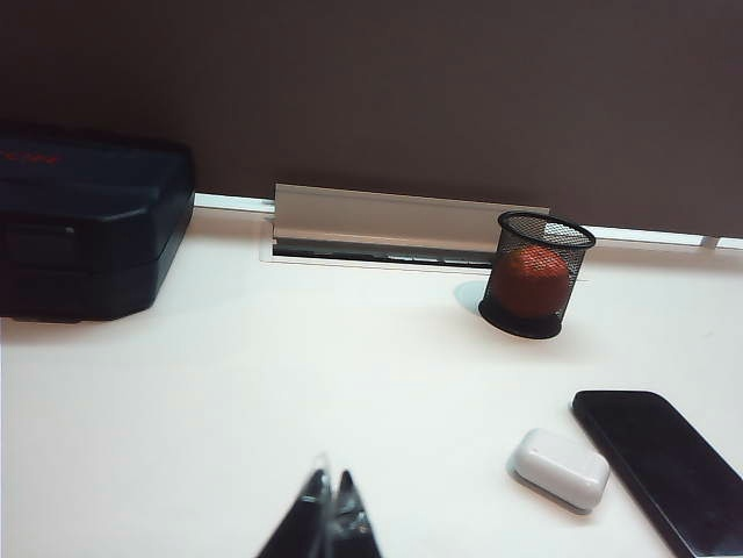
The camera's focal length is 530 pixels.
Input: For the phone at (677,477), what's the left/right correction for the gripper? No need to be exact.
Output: right by 20 cm
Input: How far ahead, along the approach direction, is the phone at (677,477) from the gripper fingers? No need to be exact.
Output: 17 cm
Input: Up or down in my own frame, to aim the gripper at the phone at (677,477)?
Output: down
